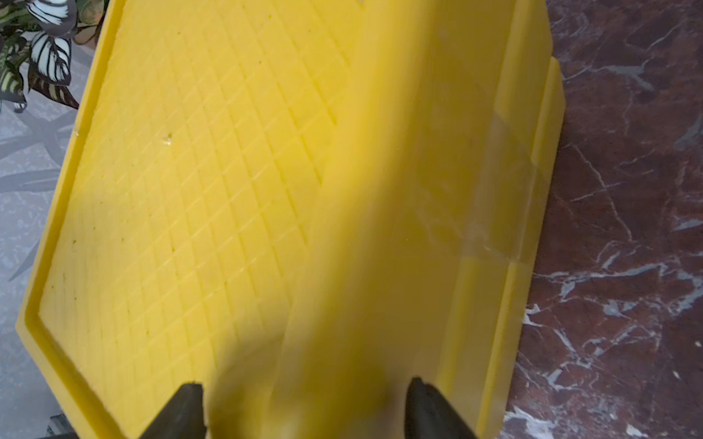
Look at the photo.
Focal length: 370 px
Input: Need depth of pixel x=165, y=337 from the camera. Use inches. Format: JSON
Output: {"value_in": 4.4}
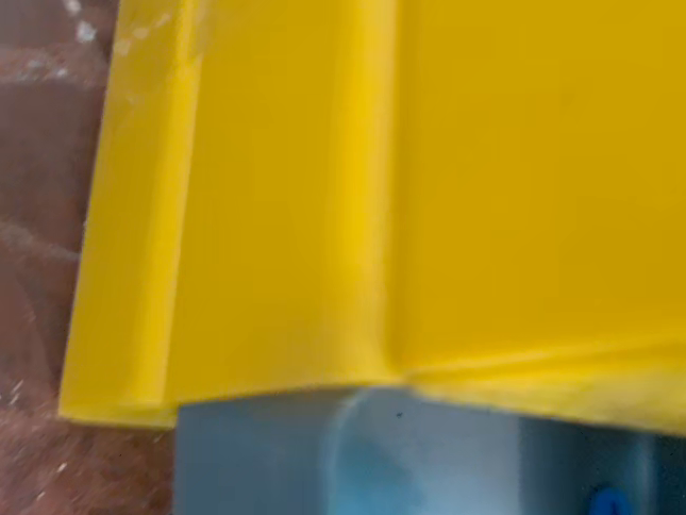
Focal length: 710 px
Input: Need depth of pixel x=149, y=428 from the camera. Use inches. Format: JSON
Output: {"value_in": 9.1}
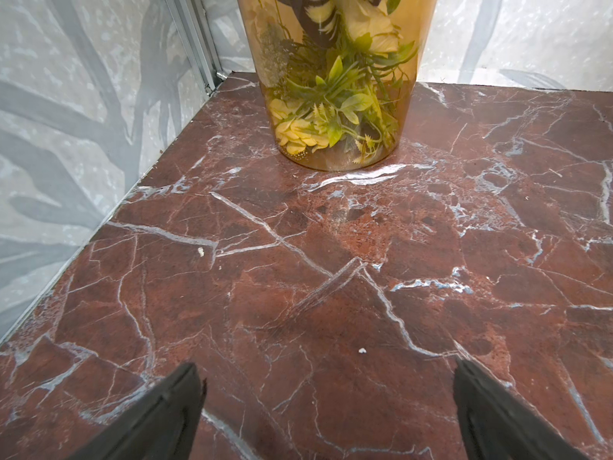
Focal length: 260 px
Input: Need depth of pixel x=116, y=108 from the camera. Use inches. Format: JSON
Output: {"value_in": 12.1}
